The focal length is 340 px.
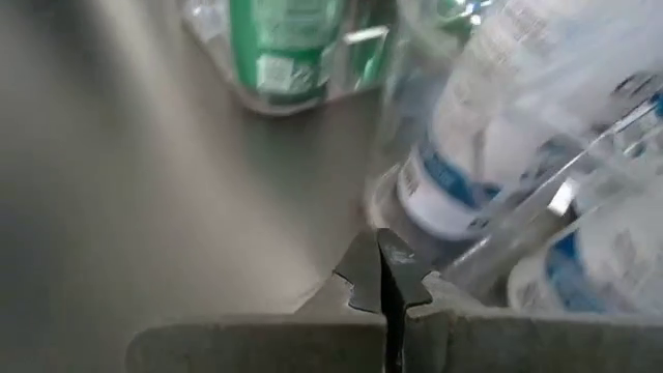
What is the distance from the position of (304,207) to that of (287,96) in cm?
7.3

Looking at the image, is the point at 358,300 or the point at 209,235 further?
the point at 209,235

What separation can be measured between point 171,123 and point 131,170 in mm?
39

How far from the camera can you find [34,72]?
21.0cm

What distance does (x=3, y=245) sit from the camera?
0.147 metres

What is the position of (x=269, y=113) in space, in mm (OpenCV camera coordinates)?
(-42, -48, 218)

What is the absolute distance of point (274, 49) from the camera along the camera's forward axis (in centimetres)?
18.0

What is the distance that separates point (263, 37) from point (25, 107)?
14.7cm

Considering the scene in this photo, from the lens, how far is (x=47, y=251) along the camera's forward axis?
5.84 inches

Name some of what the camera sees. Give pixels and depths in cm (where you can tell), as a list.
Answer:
- grey can (487, 135)
- green can (280, 41): 17.6 cm

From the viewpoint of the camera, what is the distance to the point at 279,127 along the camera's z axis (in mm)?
213

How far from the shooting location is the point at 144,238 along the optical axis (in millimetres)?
158

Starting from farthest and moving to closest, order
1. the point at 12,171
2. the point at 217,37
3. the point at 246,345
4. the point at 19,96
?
the point at 217,37
the point at 19,96
the point at 12,171
the point at 246,345

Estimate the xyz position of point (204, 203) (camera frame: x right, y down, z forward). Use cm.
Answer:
(-6.8, 0.9, 17.4)

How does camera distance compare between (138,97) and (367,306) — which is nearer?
(367,306)

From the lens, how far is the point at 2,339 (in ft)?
0.418

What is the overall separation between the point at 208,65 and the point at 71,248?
0.148m

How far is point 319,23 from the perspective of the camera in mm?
174
